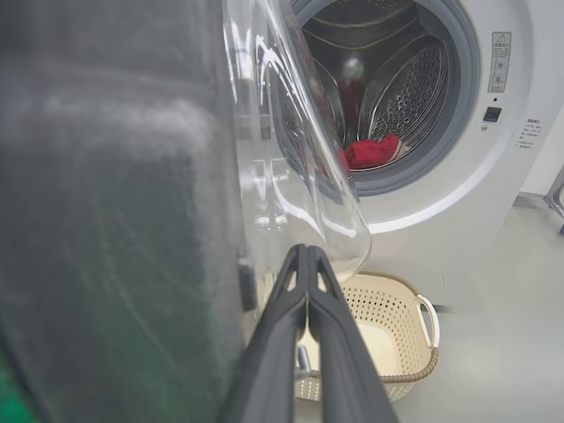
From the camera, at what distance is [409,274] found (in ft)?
1.951

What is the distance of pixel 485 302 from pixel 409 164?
530 mm

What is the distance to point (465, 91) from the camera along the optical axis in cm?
38.7

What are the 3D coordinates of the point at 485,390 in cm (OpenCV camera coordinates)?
(41.6, 36.9, 51.9)

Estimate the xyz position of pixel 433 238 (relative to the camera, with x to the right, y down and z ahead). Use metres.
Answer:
(0.295, 0.052, 0.526)

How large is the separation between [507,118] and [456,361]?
0.498m

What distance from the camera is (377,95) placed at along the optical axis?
0.674 m

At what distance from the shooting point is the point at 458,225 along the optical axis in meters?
0.498

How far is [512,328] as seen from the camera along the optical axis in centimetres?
65.3

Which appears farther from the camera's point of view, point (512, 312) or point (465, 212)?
point (512, 312)

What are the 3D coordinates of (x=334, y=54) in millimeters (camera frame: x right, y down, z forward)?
(128, -379, 694)

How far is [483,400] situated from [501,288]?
0.386 m

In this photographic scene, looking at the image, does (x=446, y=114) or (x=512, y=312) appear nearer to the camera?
(x=446, y=114)

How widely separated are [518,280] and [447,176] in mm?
625

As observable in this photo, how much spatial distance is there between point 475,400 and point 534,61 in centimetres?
59.9

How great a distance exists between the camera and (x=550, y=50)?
0.328m

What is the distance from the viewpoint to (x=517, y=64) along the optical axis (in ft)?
1.155

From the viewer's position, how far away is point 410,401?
19.14 inches

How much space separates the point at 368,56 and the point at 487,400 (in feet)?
2.600

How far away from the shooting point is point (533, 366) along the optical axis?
573mm

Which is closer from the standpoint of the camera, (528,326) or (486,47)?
(486,47)
